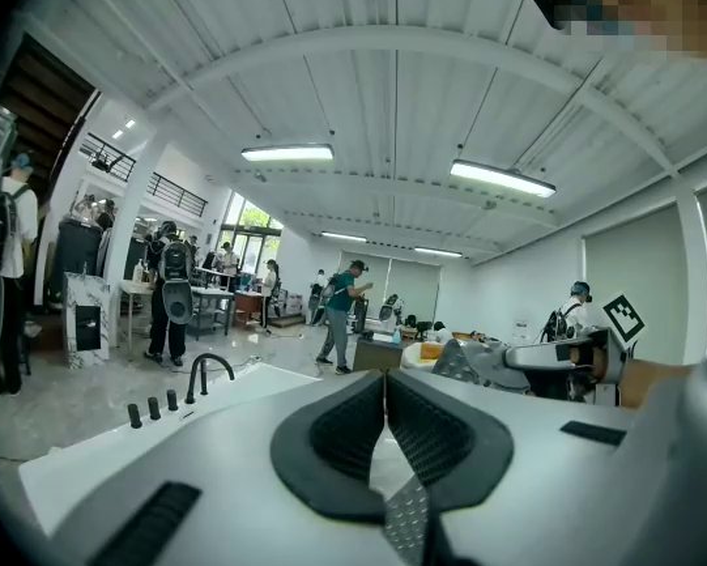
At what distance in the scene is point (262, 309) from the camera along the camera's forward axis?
4079 millimetres

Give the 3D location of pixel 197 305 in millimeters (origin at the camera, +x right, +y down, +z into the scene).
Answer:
(-2495, 368, 2802)

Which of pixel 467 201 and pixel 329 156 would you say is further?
pixel 467 201

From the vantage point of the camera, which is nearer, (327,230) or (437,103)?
(437,103)

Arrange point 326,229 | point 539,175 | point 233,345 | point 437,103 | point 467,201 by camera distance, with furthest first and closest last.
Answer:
point 326,229
point 233,345
point 467,201
point 539,175
point 437,103

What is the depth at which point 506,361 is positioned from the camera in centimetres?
18.2

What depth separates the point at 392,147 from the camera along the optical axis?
1.96m

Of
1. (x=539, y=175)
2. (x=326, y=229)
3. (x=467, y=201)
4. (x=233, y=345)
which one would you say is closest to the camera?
(x=539, y=175)

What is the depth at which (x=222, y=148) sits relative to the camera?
2.36 meters

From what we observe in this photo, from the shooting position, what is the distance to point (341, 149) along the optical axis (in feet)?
7.19

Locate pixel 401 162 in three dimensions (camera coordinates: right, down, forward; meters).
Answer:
(0.579, -1.516, 2.190)

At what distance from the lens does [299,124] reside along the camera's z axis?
1.85 m

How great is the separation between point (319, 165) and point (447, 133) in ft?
5.91

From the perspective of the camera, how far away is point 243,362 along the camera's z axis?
2.41 m

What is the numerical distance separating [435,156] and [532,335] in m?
3.44

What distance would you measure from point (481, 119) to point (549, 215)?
2078mm

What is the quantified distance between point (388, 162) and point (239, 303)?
381.3 cm

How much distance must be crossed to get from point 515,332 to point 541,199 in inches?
96.64

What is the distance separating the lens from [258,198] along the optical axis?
377.6cm

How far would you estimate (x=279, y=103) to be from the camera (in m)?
1.55

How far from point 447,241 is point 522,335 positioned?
2586 mm

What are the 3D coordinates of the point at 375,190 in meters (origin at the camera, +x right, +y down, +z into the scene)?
(0.297, -1.326, 2.638)

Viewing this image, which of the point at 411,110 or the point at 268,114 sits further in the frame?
the point at 268,114
